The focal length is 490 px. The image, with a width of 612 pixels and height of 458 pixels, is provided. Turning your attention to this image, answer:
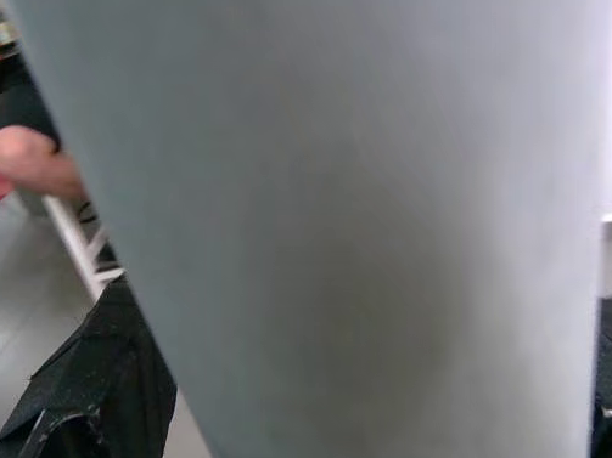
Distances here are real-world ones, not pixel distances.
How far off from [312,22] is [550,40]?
0.020m

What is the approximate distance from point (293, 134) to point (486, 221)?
20mm

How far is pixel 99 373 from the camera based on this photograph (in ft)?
0.207

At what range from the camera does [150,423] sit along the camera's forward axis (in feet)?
0.233

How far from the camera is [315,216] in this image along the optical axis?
4.6 centimetres

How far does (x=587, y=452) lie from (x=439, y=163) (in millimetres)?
45

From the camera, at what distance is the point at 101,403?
6.0 cm

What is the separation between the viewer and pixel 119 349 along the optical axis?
0.217ft

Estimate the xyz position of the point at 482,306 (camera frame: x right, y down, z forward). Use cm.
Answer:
(1.8, 0.8, 5.1)

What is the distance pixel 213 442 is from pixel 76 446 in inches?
0.66

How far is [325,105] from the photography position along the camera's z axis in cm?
4.2

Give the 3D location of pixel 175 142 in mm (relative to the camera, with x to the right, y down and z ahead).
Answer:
(-12, -8, 45)

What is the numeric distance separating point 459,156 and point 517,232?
0.034 ft

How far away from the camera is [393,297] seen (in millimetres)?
50

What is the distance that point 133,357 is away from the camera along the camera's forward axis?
0.067m

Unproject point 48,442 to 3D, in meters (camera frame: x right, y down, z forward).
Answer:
(-0.030, 0.025, 0.057)

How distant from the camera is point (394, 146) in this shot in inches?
1.71
